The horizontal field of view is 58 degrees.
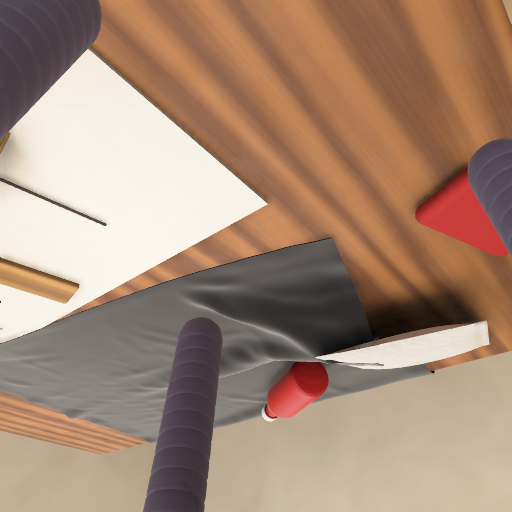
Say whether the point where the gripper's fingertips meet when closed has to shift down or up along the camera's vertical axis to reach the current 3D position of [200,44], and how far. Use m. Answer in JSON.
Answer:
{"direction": "up", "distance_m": 0.131}

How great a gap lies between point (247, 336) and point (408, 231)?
0.298m

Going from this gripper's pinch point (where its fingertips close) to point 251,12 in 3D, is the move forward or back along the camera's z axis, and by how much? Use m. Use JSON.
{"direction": "forward", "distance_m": 0.172}

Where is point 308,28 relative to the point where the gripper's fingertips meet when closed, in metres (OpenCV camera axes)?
(0.036, -0.138, 0.181)

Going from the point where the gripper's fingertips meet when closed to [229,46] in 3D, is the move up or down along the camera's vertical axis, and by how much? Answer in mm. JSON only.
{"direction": "up", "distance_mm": 130}

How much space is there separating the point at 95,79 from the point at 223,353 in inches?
19.34

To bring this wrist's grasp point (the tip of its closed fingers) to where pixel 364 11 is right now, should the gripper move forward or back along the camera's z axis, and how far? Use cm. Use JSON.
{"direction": "forward", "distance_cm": 17.1}

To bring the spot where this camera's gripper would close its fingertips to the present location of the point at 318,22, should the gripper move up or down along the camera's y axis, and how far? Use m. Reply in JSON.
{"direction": "up", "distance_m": 0.140}

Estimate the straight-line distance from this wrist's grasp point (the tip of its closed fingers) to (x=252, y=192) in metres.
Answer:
0.307

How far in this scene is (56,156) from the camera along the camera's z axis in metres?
0.409

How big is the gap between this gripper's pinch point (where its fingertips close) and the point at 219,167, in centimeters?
28.7

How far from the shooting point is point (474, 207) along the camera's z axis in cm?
43.4

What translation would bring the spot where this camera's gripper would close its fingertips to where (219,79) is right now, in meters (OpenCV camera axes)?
(-0.029, -0.115, 0.213)

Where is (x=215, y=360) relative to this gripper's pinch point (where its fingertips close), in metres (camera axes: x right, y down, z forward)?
(-0.015, 0.057, 0.023)

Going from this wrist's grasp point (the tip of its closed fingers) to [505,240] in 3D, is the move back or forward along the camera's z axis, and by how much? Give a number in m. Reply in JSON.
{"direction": "back", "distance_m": 0.035}

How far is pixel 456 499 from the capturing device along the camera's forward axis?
5.065 feet

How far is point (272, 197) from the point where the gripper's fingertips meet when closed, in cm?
32.0

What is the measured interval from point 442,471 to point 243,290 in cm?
141.2

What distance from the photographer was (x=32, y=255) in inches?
20.82

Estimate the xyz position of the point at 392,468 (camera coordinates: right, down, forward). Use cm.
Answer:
(51.2, 79.7, 172.4)
